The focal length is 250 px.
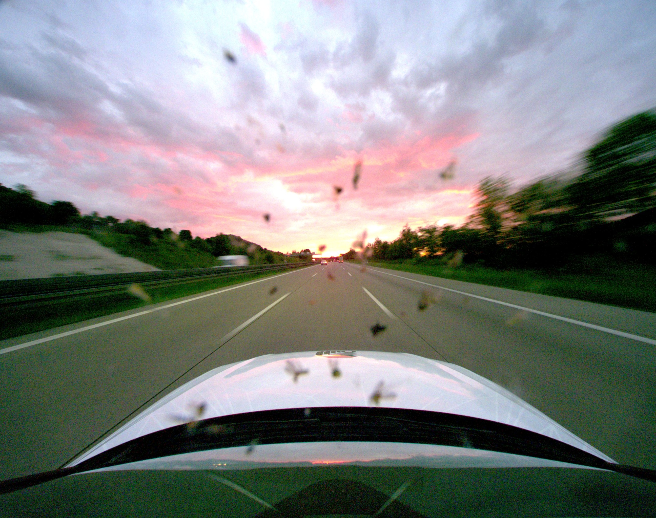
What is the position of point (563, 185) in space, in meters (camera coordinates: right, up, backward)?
(18.61, 5.73, -19.79)

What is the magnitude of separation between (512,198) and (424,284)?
16.9 metres

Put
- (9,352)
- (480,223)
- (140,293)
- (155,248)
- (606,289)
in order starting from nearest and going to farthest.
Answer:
(9,352) < (606,289) < (140,293) < (480,223) < (155,248)

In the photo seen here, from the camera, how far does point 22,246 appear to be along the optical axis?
3416cm

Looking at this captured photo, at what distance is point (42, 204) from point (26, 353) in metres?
87.8

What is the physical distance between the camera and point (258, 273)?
2505 centimetres

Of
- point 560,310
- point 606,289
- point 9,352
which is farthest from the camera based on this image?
point 606,289

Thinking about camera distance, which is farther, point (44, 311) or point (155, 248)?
point (155, 248)

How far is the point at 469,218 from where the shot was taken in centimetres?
2359

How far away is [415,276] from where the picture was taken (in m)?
20.4

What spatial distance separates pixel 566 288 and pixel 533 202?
13862 millimetres

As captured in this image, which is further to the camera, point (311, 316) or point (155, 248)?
point (155, 248)

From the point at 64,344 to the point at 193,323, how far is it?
2179 millimetres

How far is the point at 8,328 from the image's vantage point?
544cm

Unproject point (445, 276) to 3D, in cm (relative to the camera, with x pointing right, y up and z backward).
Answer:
(895, -151, -1942)

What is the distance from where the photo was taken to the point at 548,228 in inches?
753

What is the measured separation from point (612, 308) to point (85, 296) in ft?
50.3

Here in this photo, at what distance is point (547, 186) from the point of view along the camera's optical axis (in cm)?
1975

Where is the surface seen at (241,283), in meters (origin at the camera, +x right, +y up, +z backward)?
(-6.38, -1.80, -17.16)

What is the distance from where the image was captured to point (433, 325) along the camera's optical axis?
5537mm

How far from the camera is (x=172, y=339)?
16.2 feet

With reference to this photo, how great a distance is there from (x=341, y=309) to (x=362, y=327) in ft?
6.53

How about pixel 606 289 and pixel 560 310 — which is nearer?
pixel 560 310
